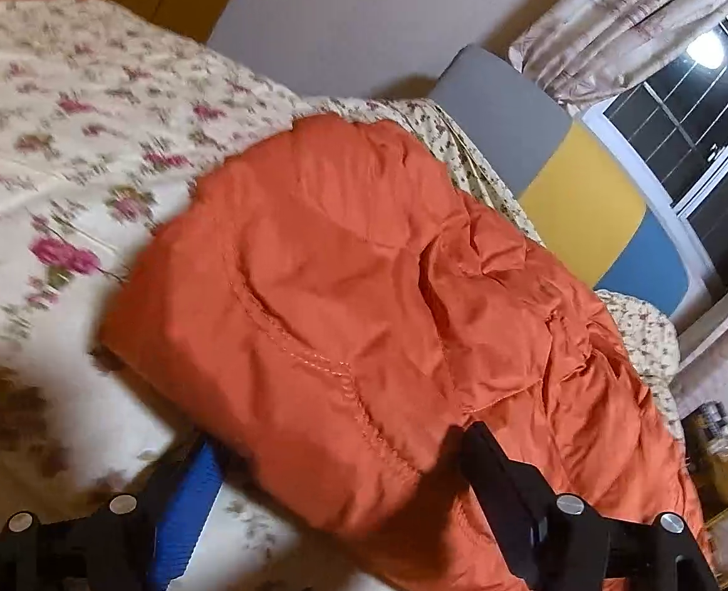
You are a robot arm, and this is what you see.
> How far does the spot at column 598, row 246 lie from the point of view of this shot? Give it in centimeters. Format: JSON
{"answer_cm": 101.9}
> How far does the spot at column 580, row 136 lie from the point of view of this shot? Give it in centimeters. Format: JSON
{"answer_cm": 95.8}
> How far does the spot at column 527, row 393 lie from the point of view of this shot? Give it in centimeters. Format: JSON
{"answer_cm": 14.4}
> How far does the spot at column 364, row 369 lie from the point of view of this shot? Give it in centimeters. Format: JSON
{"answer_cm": 10.6}
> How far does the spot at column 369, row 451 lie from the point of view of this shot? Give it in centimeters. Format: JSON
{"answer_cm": 9.3}
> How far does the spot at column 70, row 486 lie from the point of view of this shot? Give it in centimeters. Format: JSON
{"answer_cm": 7.1}
